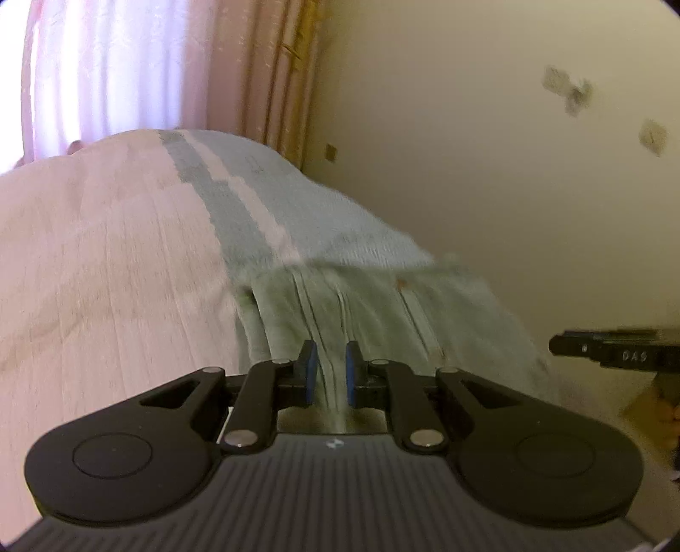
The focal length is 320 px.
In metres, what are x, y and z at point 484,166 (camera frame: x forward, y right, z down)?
(1.278, 0.677, -0.508)

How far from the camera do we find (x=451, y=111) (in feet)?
4.312

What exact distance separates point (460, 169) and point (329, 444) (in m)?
1.553

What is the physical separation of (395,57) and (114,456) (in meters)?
1.897

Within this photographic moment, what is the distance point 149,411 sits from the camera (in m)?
0.064

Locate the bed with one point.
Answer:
[106, 263]

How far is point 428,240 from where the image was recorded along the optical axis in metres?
1.651

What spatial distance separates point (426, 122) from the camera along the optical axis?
1.440 m

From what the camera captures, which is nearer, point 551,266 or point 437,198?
point 551,266

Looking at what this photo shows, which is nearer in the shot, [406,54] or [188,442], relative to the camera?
[188,442]

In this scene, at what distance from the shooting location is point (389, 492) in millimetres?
48

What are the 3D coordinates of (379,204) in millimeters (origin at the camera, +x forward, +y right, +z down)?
(1838, 251, -433)

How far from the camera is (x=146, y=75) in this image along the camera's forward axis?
101.5 centimetres

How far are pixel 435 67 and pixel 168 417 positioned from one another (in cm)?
172.2

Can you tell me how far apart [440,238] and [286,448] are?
1.634 metres

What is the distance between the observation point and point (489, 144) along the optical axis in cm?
122.6

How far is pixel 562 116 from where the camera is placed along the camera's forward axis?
0.906 meters

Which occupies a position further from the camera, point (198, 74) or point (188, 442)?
point (198, 74)
